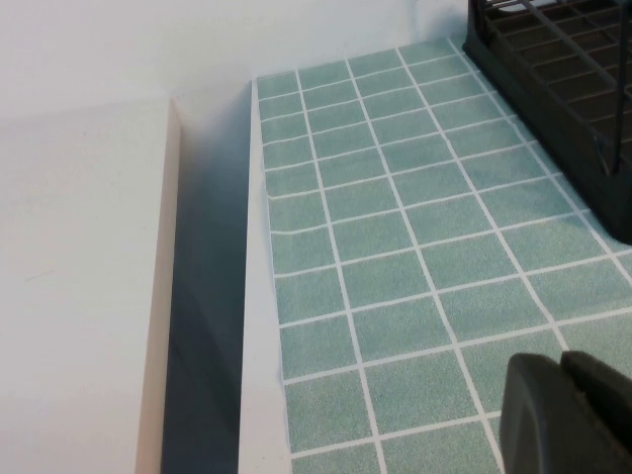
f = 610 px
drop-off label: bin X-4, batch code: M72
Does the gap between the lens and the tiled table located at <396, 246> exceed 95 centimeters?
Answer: no
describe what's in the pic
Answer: A green-grey tiled surface with pale grout lines, white surfaces and a dark gap to its left, a black open-frame object at the top right, and a dark gripper part at the bottom right.
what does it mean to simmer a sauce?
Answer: Cook it gently just below boiling.
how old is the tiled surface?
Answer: Can't tell from a photo.
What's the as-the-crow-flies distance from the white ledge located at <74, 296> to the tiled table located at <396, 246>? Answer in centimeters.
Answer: 22.9 centimeters
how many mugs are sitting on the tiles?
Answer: There are no mugs on the tiles.
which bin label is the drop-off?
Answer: Bin X-4
